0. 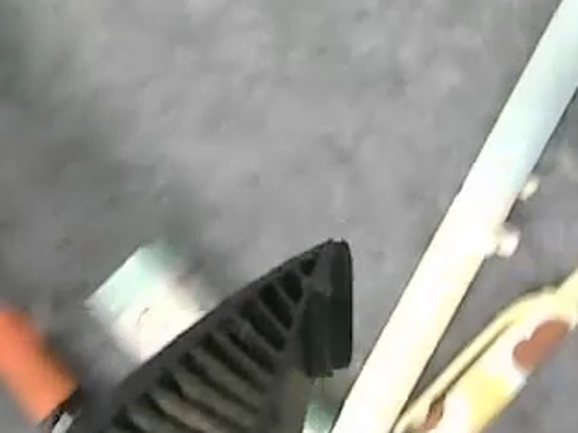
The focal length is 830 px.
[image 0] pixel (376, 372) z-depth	190 mm
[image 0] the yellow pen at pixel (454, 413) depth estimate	186 mm
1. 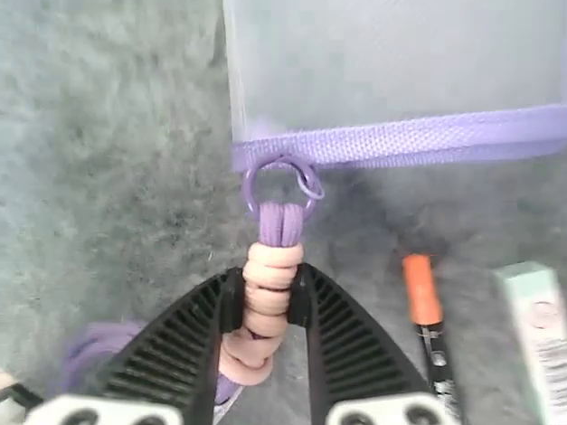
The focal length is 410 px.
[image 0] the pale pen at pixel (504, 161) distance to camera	186 mm
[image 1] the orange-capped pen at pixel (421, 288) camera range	152 mm
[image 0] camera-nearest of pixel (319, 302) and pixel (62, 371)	pixel (319, 302)
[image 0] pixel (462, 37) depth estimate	188 mm
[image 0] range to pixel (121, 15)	207 mm
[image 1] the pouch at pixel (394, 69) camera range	154 mm
